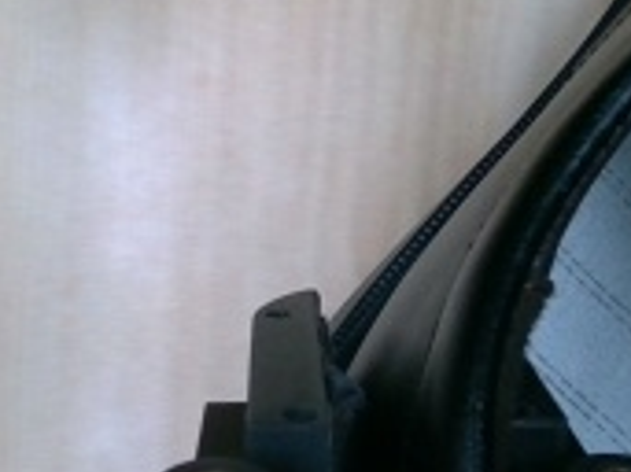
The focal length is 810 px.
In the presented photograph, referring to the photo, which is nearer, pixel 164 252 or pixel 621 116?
pixel 621 116

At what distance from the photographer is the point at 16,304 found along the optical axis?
7.11 inches

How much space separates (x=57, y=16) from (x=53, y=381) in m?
0.083

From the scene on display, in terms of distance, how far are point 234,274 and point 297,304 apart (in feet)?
0.236

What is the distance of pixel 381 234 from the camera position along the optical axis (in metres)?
0.176

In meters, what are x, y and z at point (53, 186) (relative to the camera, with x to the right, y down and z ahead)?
(-0.060, -0.011, 0.183)

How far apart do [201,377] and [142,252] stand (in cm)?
3.1

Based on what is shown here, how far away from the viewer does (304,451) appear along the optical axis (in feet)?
0.249

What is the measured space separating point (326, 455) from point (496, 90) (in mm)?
121

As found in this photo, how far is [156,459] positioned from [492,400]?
12.0 cm

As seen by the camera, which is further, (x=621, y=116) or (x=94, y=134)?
(x=94, y=134)

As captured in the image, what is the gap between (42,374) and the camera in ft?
0.586

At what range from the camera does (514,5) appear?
0.590ft

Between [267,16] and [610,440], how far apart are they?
119mm

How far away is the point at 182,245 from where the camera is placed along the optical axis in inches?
7.06

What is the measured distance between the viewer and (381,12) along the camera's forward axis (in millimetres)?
182

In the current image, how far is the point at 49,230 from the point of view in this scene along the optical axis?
182 mm

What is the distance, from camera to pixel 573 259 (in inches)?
6.84

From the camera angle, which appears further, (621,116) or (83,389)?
(83,389)

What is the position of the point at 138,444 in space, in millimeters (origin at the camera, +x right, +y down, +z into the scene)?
(-40, 47, 175)

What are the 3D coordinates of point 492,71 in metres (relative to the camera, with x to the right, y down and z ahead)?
(0.038, -0.035, 0.179)
